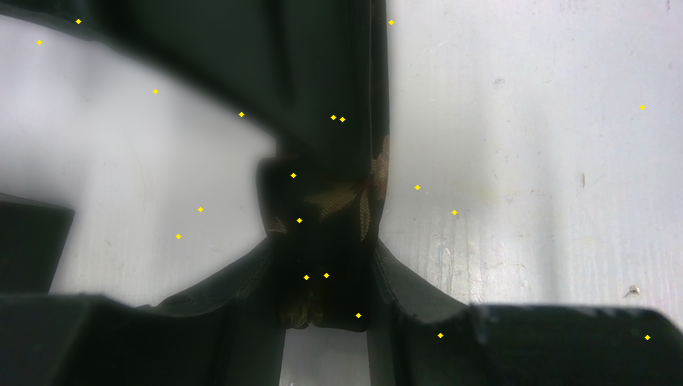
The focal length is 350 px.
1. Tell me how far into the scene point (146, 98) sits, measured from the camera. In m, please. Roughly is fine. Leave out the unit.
0.17
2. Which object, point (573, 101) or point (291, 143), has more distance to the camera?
point (573, 101)
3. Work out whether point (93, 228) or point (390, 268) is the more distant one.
point (93, 228)
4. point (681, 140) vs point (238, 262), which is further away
point (681, 140)
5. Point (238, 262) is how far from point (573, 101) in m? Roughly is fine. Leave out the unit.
0.16
